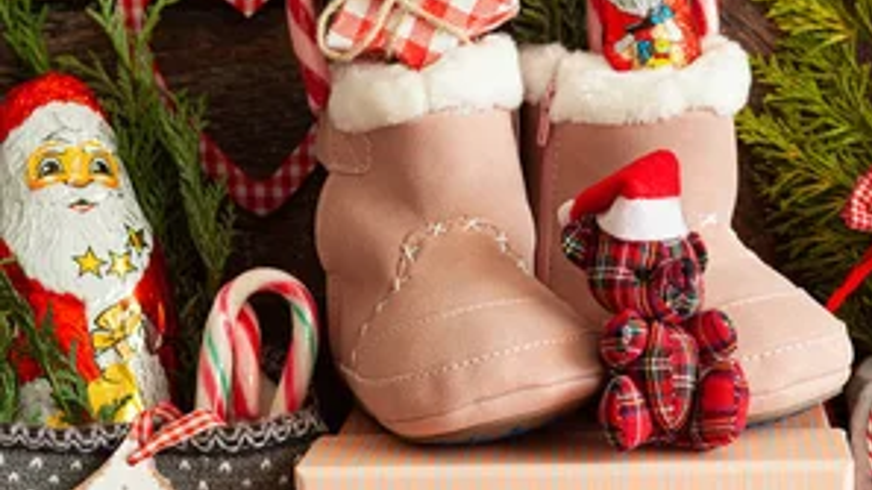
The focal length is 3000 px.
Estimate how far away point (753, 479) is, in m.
0.872
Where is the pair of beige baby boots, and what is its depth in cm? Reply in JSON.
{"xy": [494, 233], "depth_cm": 92.1}
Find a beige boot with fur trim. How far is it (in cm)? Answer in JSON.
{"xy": [706, 148], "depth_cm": 93.5}
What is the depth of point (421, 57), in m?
0.922
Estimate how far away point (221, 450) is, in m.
0.908
